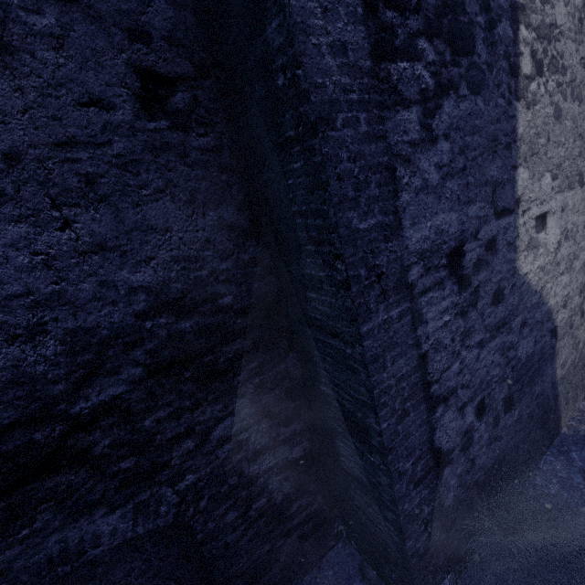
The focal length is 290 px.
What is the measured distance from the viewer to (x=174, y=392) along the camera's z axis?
1.81 metres

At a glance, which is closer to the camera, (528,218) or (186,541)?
(186,541)

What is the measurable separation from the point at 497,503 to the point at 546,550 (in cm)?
38

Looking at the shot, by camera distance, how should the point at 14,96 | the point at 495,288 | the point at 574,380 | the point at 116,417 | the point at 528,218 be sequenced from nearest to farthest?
the point at 14,96 → the point at 116,417 → the point at 495,288 → the point at 528,218 → the point at 574,380

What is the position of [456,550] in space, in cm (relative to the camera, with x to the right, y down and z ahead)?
(126, 198, 225)

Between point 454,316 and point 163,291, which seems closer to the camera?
point 163,291

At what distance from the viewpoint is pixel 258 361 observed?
2121 millimetres

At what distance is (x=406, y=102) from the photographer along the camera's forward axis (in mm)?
1634

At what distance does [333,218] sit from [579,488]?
11.4 feet

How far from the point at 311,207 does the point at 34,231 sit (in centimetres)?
135

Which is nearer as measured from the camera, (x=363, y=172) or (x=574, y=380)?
(x=363, y=172)

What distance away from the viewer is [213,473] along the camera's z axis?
2.00 meters

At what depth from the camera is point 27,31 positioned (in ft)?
4.34

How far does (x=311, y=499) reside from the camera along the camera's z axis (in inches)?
99.2

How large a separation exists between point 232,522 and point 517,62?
4050 mm

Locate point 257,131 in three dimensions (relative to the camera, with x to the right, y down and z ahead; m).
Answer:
(-0.21, -0.96, 1.74)

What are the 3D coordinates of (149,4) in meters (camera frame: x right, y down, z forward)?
(-0.77, -1.55, 1.58)

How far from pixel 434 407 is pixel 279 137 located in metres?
1.95

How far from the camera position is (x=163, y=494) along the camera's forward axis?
71.6 inches

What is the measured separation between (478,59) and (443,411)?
2405 mm

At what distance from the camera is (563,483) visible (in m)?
2.76

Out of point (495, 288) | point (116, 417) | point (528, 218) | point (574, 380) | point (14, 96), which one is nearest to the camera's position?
point (14, 96)

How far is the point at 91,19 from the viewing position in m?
1.45
